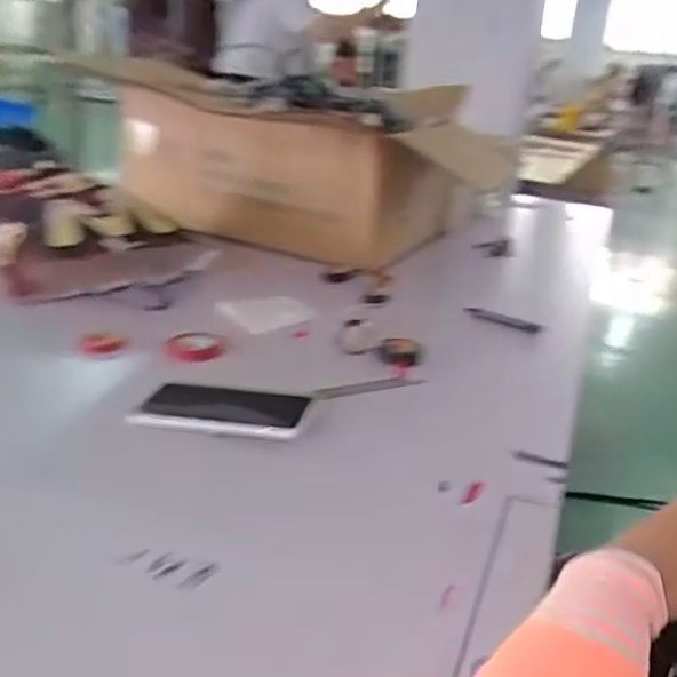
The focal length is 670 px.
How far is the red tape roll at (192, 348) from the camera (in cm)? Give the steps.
Endpoints: (165, 346), (227, 346)
Physical span ≈ 7.2 cm
Apparent span = 227 - 165 = 62 px
Distance from the camera = focal length × physical span / apparent span = 670 × 7.2 / 62 = 77.8 cm
